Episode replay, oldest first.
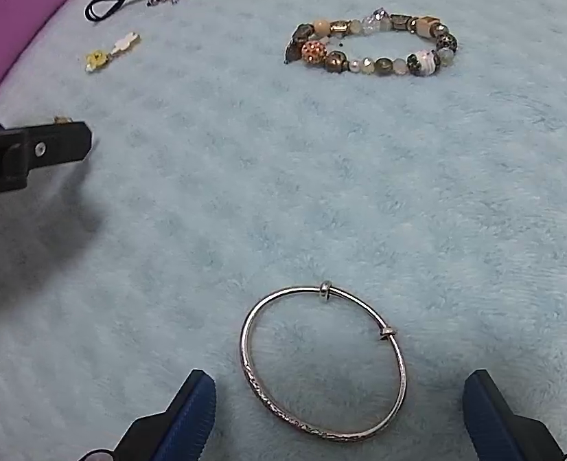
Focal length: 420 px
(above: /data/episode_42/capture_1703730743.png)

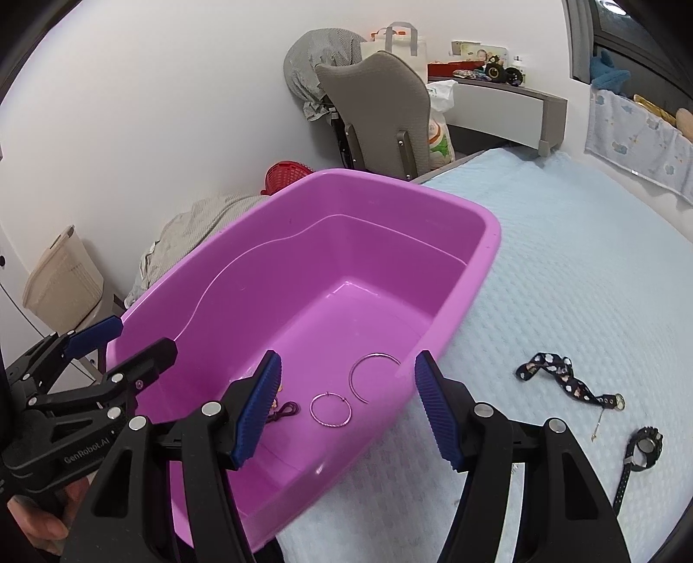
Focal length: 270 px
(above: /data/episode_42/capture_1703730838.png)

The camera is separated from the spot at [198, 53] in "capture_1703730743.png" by 21.2 centimetres.
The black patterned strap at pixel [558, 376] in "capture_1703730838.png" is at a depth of 25.7 centimetres.
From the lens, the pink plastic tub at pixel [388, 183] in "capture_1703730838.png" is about 28.0 centimetres away.
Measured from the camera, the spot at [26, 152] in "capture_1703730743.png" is 12.6 centimetres away.
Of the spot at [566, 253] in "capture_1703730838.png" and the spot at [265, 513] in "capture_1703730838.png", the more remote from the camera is the spot at [566, 253] in "capture_1703730838.png".
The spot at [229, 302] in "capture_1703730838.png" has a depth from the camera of 30.3 centimetres.
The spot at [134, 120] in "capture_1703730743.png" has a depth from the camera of 19.5 centimetres.
